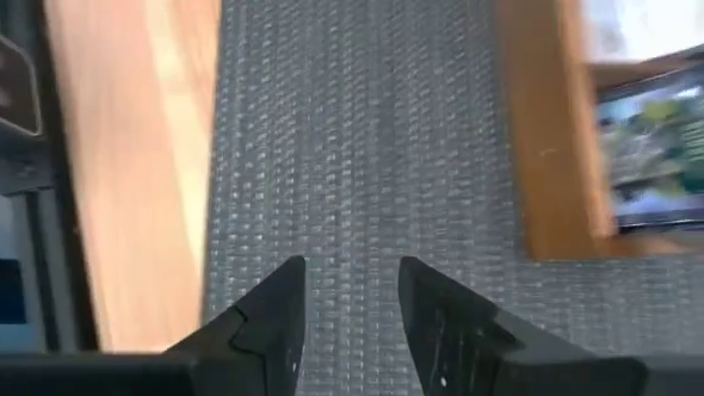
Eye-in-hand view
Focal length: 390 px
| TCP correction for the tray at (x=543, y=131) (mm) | 95 to the right, 29 up |
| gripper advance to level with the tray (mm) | 91 |
